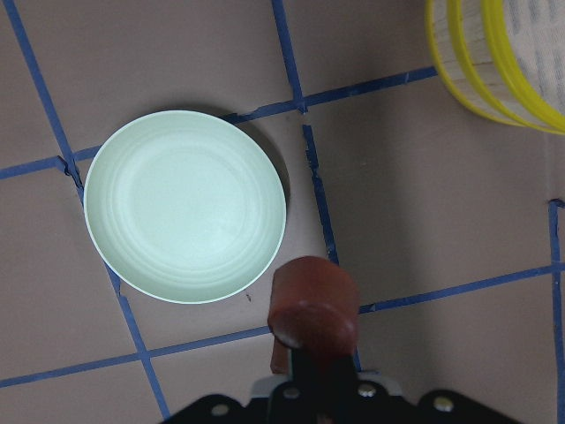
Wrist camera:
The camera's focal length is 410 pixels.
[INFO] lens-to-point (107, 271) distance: 44 cm.
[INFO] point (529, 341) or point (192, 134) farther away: Point (529, 341).
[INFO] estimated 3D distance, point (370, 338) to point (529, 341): 19 cm.
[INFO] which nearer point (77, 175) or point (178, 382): Point (77, 175).
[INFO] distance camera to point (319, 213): 43 cm.
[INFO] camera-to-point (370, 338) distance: 47 cm.
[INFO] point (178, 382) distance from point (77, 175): 26 cm.
